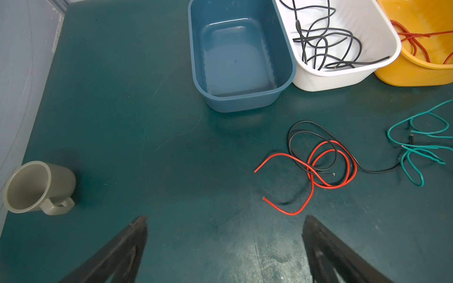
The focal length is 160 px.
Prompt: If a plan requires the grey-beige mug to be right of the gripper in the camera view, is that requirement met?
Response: no

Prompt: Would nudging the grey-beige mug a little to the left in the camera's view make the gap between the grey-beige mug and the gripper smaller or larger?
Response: larger

